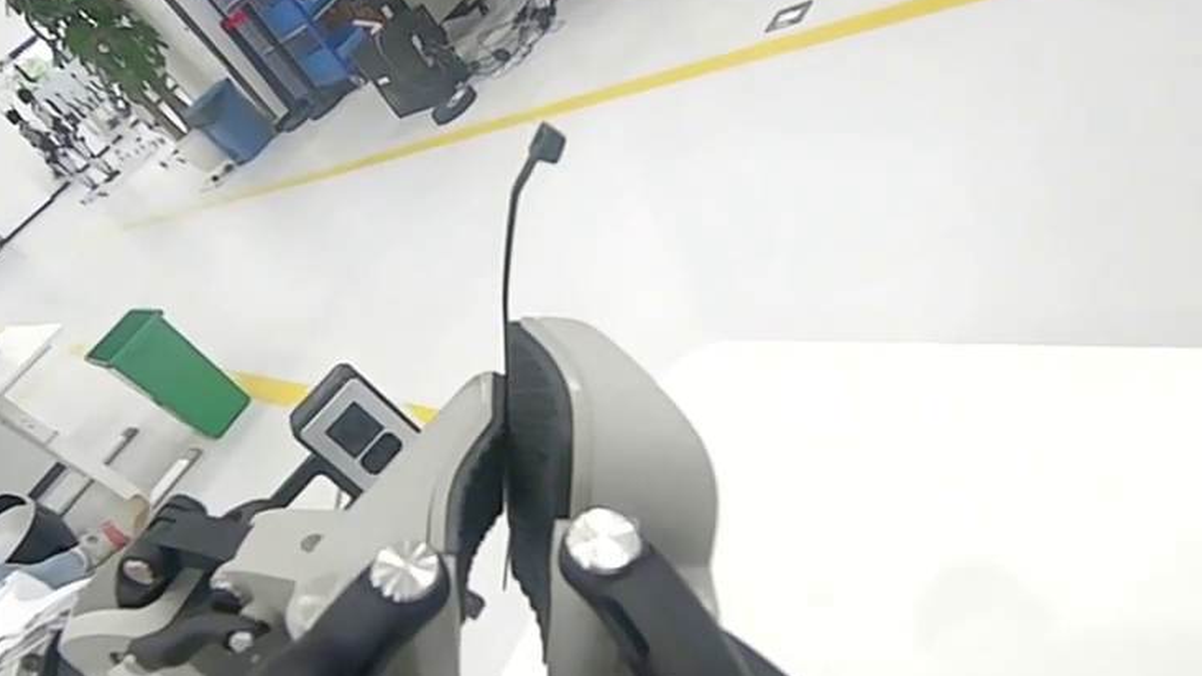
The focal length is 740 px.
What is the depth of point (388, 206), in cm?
318.0
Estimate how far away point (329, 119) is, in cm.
470.9
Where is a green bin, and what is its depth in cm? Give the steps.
Location: (143, 347)
Opposite edges: (112, 328), (240, 411)
Span in the image = √((240 - 112)² + (411 - 328)²) = 153 px
Actual span ≈ 48.6 cm
Distance = focal length · actual span / span in the image = 740 · 48.6 / 153 = 235.1 cm
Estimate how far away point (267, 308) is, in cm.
314.8
